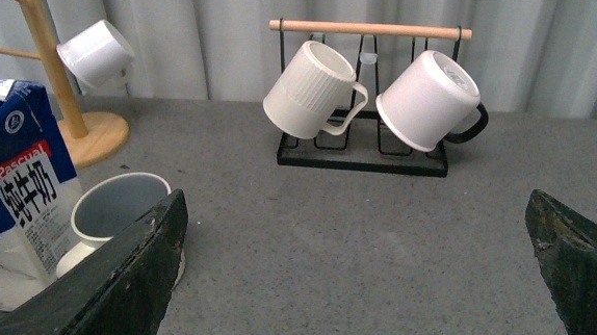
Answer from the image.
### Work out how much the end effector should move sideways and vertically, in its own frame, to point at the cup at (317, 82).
left: 0.2 in, down: 5.5 in

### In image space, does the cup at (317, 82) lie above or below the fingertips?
above

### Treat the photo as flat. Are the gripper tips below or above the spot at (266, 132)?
below

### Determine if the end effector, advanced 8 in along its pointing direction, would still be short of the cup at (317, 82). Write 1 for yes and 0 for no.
1

